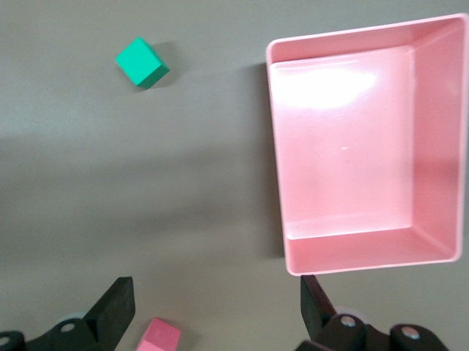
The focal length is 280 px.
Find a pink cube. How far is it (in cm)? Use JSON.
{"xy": [160, 336], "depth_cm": 51.9}
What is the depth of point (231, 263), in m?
0.519
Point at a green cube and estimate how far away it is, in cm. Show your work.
Position in the image: (139, 61)
Endpoints: (127, 76), (155, 52)
Size in the image = sqrt((155 - 127)^2 + (76 - 52)^2) = 37 px
True size: about 5.2 cm
Distance from the camera = focal length * true size / size in the image = 280 * 5.2 / 37 = 39.4 cm
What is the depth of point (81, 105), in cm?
46.3
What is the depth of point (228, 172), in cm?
48.1
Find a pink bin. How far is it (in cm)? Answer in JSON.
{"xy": [368, 102], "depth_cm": 44.8}
